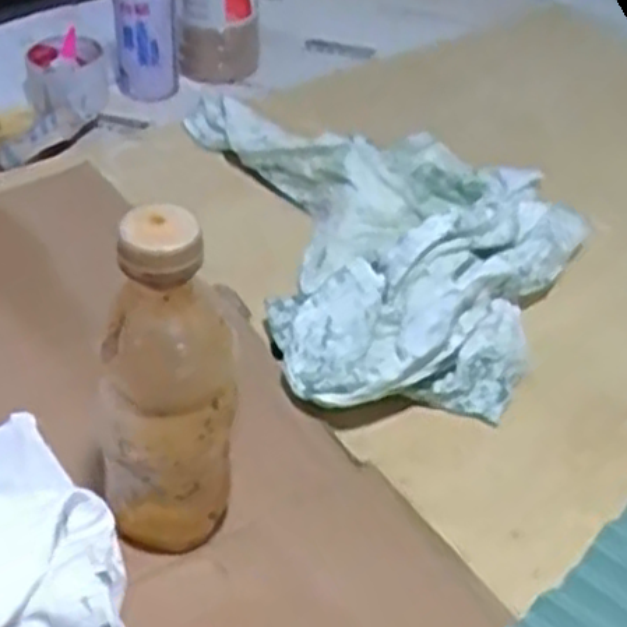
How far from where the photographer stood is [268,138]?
863 millimetres

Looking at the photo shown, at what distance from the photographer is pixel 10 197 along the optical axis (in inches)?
32.89

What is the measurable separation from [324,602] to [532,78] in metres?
0.624

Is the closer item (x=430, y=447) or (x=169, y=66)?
(x=430, y=447)

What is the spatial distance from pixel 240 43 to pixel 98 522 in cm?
65.6

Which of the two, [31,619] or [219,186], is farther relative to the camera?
[219,186]

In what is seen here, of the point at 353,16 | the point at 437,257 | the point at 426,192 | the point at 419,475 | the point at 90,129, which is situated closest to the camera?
the point at 419,475

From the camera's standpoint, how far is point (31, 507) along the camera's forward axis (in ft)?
1.723

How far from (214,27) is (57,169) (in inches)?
9.89

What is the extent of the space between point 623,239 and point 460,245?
0.632ft

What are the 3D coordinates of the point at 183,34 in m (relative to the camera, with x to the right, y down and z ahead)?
(-0.134, -0.289, 1.003)

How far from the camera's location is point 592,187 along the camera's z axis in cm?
88.9

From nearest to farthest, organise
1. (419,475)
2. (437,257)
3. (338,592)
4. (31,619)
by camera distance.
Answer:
1. (31,619)
2. (338,592)
3. (419,475)
4. (437,257)

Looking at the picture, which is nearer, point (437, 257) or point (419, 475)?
point (419, 475)

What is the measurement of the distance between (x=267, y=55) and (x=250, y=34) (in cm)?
3.8

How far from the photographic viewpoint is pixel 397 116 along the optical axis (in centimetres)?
100.2

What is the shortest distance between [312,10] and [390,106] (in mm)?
256

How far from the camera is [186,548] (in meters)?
0.567

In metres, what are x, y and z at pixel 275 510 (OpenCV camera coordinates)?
(-0.023, 0.118, 0.595)

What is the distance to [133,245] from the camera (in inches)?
17.26

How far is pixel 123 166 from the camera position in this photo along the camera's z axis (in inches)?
34.88

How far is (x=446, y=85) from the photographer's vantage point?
1.028 m

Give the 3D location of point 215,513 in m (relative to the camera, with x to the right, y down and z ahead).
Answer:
(-0.055, 0.112, 0.552)
